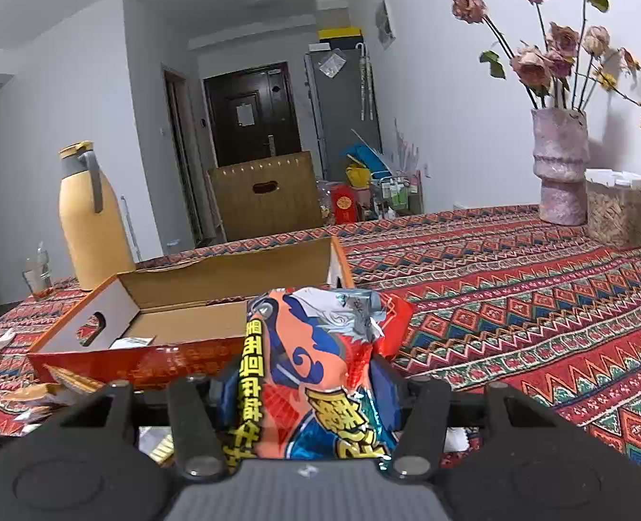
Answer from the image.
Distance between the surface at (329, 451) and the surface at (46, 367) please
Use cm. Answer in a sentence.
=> The distance of the surface at (329, 451) from the surface at (46, 367) is about 31.0 cm.
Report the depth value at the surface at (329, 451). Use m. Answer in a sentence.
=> From the lens, the surface at (329, 451) is about 0.092 m away.
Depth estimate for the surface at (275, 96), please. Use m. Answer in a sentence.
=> Looking through the camera, the surface at (275, 96) is about 4.448 m away.
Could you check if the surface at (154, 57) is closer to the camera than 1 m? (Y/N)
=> N
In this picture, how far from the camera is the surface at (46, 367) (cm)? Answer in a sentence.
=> The surface at (46, 367) is at a depth of 25.1 cm.
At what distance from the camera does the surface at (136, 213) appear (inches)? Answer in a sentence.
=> Looking through the camera, the surface at (136, 213) is about 104.8 in away.
